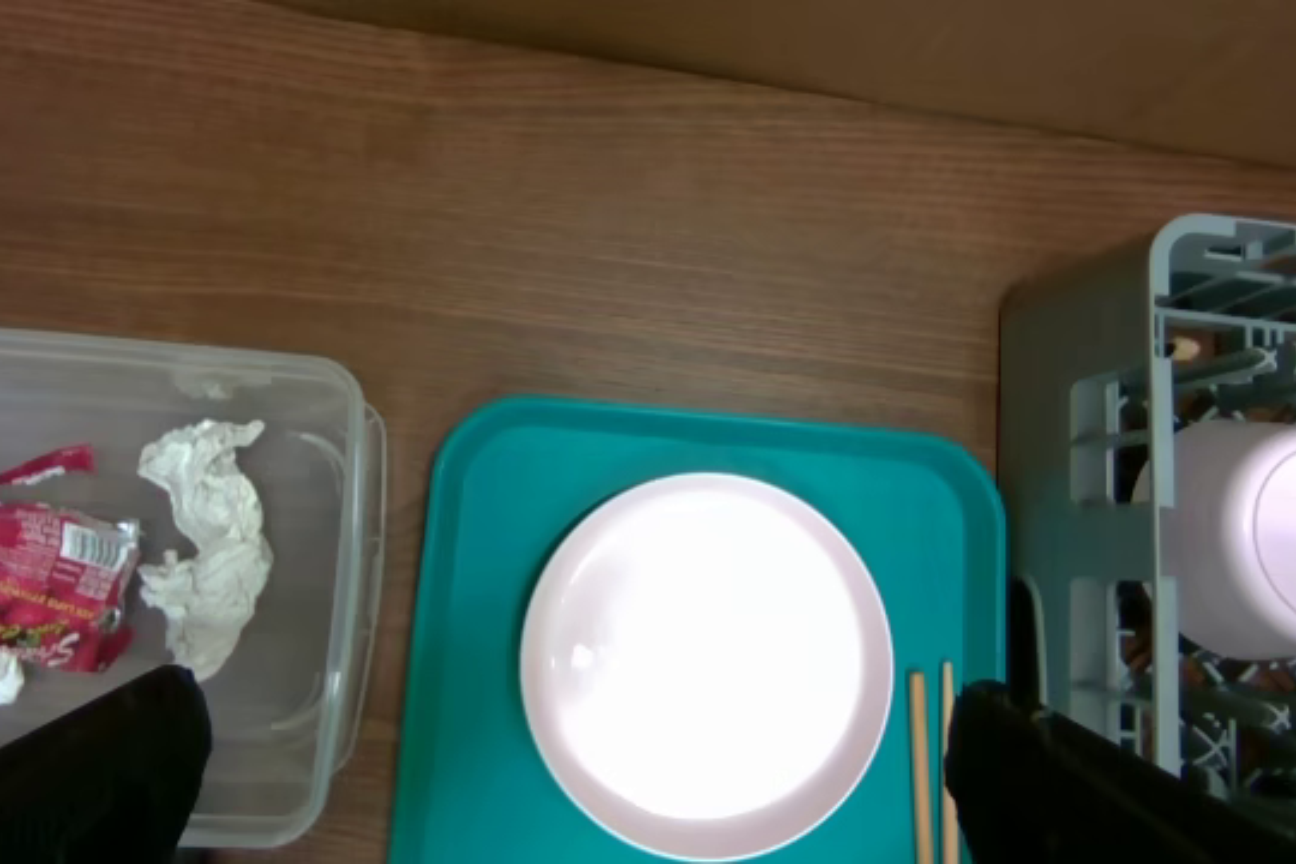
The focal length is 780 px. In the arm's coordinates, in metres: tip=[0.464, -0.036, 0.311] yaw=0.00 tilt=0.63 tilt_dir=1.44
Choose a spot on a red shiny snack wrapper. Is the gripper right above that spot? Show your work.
Red shiny snack wrapper: pixel (20, 565)
Going straight down, the gripper lands at: (516, 599)
Offset right in the picture ≈ -0.235 m
Offset up in the picture ≈ 0.014 m
Picture right, in the arm's axes = (cos(yaw), sin(yaw)) = (cos(0.00), sin(0.00)) = (1.000, 0.000)
Picture up, in the arm's axes = (-sin(yaw), cos(yaw)) = (0.000, 1.000)
Move = offset right · picture right + offset up · picture up = -0.235 · (1.000, 0.000) + 0.014 · (0.000, 1.000) = (-0.235, 0.014) m
Target = tip + move = (0.464, -0.036) + (-0.235, 0.014) = (0.229, -0.022) m
Distance to move = √((-0.235)² + 0.014²) = 0.235 m
Lined up (within 0.02 m)? 0.235 ≥ 0.02, so no
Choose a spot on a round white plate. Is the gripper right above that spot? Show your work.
Round white plate: pixel (704, 646)
Going straight down, the gripper lands at: (516, 599)
Offset right in the picture ≈ 0.096 m
Offset up in the picture ≈ -0.023 m
Picture right, in the arm's axes = (cos(yaw), sin(yaw)) = (cos(0.00), sin(0.00)) = (1.000, 0.000)
Picture up, in the arm's axes = (-sin(yaw), cos(yaw)) = (0.000, 1.000)
Move = offset right · picture right + offset up · picture up = 0.096 · (1.000, 0.000) + (-0.023) · (0.000, 1.000) = (0.096, -0.023) m
Target = tip + move = (0.464, -0.036) + (0.096, -0.023) = (0.560, -0.059) m
Distance to move = √(0.096² + (-0.023)²) = 0.099 m
Lined up (within 0.02 m)? 0.099 ≥ 0.02, so no
